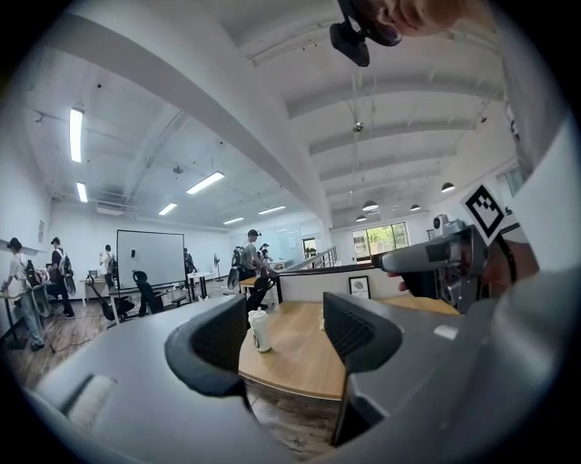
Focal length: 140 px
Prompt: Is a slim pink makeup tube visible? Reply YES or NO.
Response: NO

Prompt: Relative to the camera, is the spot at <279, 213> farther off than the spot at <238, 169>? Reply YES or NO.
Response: YES

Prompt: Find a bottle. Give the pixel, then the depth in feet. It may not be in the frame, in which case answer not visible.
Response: <260, 329>, 1.7 feet

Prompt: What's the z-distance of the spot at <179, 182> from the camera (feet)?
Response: 11.8

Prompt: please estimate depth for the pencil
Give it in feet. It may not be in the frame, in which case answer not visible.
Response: not visible

